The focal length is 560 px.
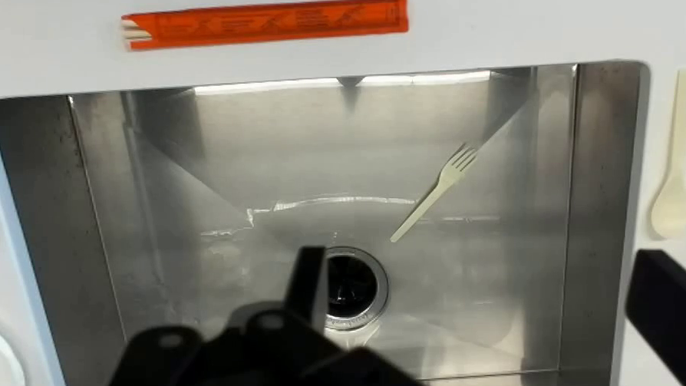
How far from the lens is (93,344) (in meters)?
0.641

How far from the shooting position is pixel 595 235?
1.951ft

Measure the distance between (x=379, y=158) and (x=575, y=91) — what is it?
235 mm

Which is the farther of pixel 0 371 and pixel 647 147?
pixel 0 371

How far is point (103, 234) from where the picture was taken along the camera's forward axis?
68.9 cm

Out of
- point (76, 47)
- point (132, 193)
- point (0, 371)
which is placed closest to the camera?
point (76, 47)

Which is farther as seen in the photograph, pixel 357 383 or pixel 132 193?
pixel 132 193

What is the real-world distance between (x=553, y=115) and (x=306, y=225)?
0.317 meters

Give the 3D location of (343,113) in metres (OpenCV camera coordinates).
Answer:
(0.001, -0.090, 0.640)

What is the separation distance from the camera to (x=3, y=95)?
477 millimetres

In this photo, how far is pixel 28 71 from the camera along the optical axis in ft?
1.538

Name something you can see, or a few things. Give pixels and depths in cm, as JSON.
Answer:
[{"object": "pale fork", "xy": [436, 191], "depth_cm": 66.4}, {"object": "orange chopstick packet", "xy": [268, 21], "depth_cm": 45.1}]

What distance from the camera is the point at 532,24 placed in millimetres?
451

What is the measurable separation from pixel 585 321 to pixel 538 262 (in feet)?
0.314

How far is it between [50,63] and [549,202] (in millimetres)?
537

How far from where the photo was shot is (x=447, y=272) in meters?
0.700

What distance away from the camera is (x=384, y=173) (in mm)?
661

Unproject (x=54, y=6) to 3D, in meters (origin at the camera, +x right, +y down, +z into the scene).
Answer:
(-0.221, -0.143, 0.454)
